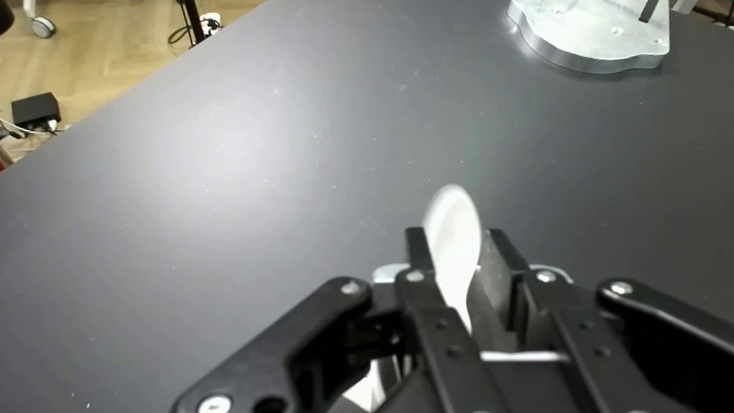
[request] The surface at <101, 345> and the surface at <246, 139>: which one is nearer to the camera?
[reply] The surface at <101, 345> is closer.
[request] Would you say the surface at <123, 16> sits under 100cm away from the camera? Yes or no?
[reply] No.
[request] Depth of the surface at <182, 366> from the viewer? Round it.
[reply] Maybe 29cm.
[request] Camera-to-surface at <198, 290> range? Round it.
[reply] Around 32cm.
